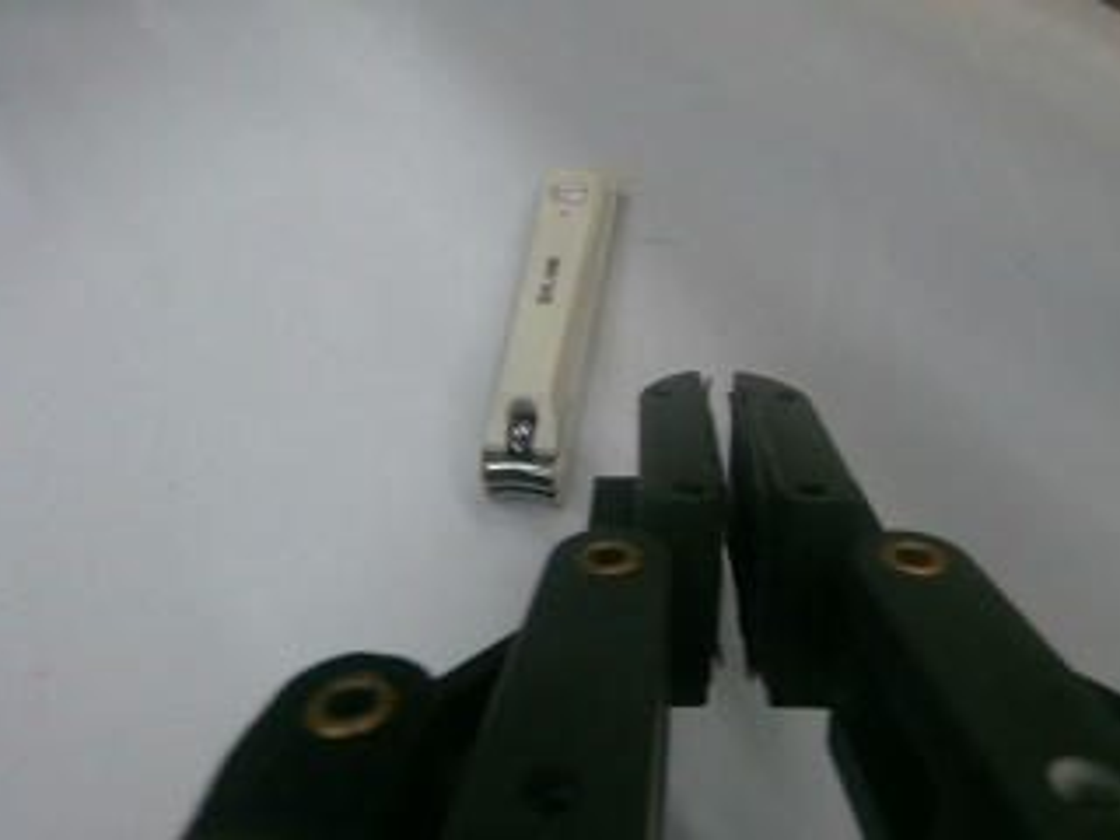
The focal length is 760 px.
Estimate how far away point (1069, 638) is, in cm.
11.2
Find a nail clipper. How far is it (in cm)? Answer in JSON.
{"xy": [554, 327], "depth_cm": 12.9}
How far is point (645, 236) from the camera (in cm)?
15.1
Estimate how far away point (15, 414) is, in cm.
12.7
